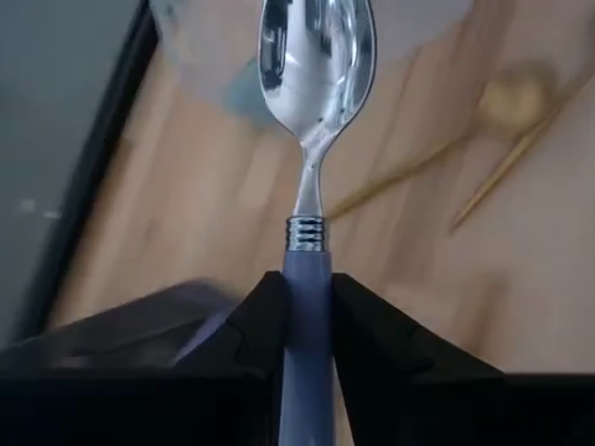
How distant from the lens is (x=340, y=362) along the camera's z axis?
0.300ft

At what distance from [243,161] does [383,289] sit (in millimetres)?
138

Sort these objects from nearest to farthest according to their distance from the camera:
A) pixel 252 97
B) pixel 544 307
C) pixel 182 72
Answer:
pixel 544 307 → pixel 252 97 → pixel 182 72

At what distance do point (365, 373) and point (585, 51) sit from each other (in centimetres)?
26.7

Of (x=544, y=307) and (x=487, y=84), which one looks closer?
(x=544, y=307)

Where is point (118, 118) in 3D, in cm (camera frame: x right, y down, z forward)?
(-15.5, -9.0, 33.9)

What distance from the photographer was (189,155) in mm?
318

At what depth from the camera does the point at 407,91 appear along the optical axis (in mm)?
275

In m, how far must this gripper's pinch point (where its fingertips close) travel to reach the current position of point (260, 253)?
0.17

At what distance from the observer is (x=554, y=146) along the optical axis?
0.24 metres

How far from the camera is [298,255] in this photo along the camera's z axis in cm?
10.0

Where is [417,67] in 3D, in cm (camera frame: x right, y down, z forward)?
(8.1, -10.6, 27.7)

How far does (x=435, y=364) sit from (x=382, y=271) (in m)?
0.20

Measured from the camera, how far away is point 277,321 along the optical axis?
7.5cm

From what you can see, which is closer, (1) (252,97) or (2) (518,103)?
(2) (518,103)

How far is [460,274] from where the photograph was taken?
241 millimetres

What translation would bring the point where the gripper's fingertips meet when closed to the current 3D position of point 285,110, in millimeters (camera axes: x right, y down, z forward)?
(-8, -51, 1)

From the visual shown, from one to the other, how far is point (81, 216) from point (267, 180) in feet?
0.55

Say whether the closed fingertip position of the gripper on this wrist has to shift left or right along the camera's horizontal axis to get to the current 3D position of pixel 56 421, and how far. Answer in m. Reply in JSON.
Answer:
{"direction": "left", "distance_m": 0.026}

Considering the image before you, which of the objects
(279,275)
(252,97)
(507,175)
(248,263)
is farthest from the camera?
(252,97)

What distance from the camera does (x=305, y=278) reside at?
98 millimetres

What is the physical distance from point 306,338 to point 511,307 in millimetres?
180

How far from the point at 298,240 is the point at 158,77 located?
304 mm

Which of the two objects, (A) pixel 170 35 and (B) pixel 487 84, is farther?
(A) pixel 170 35

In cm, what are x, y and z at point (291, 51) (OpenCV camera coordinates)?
(-0.2, -4.5, 10.5)

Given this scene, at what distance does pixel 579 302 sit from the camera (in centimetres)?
22.0

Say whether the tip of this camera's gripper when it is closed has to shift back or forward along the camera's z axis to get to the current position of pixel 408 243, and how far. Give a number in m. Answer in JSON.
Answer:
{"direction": "forward", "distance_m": 0.144}
